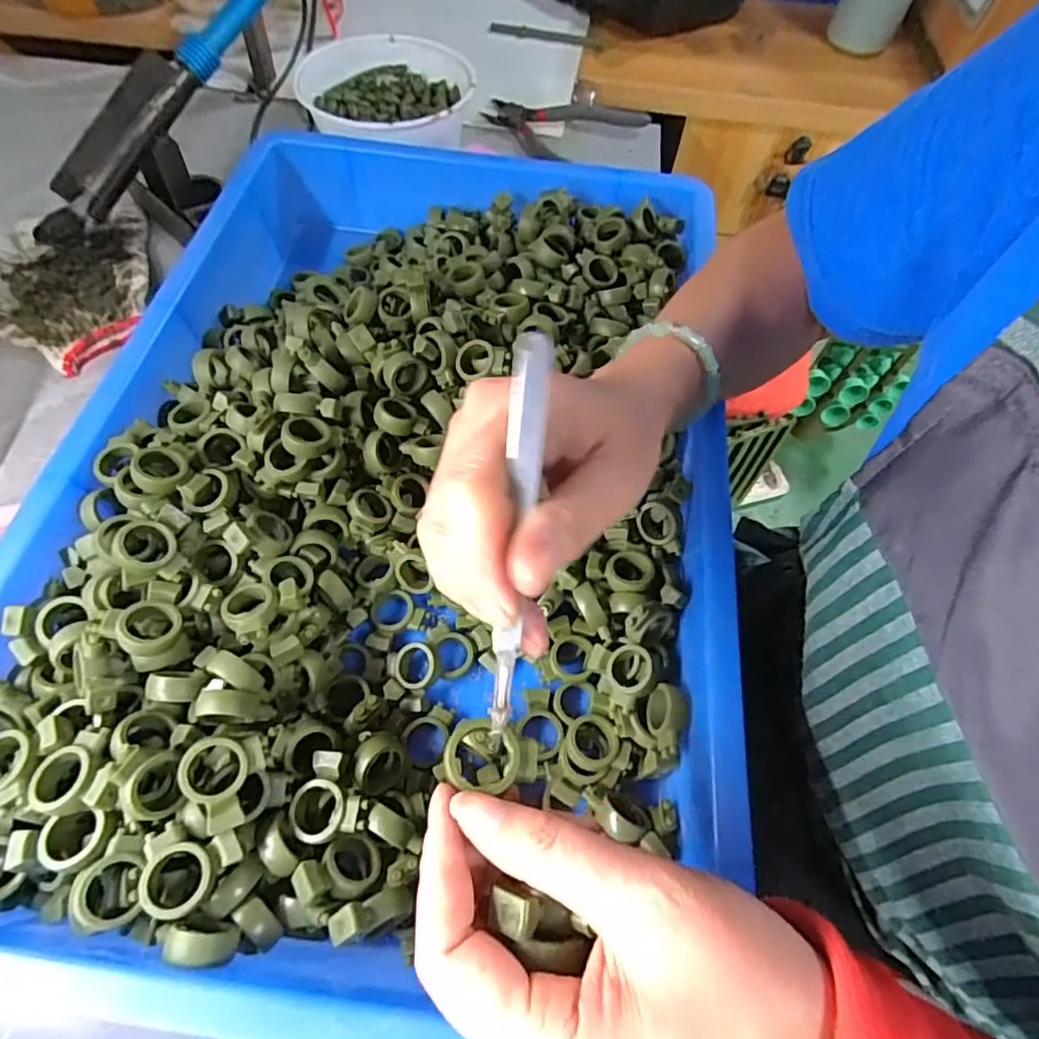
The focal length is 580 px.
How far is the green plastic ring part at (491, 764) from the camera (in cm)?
20.4
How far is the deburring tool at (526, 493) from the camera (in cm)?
18.7
